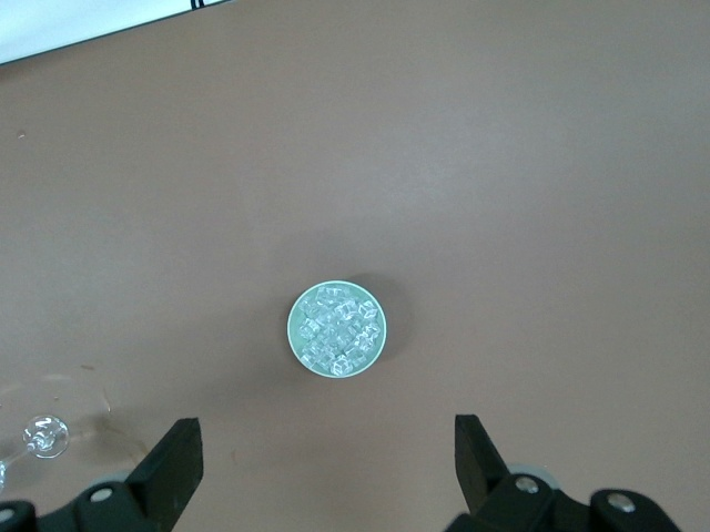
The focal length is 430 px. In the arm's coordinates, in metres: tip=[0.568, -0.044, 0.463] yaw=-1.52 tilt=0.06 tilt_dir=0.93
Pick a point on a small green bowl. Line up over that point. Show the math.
Small green bowl: pixel (296, 340)
Going straight down, the gripper lands at: (361, 287)
Offset right in the image ≈ -0.089 m
Offset up in the image ≈ -0.073 m
Image right, in the arm's axes = (cos(yaw), sin(yaw)) = (cos(-1.52), sin(-1.52)) = (0.051, -0.999)
Image up, in the arm's axes = (-sin(yaw), cos(yaw)) = (0.999, 0.051)
Move = offset right * image right + offset up * image up = -0.089 * (0.051, -0.999) + (-0.073) * (0.999, 0.051) = (-0.077, 0.085) m
New position = tip + move = (0.568, -0.044) + (-0.077, 0.085) = (0.491, 0.041) m
Length of the move = sqrt((-0.077)^2 + 0.085^2) = 0.115 m
Lined up already (within 0.02 m)? 0.115 >= 0.02, so no
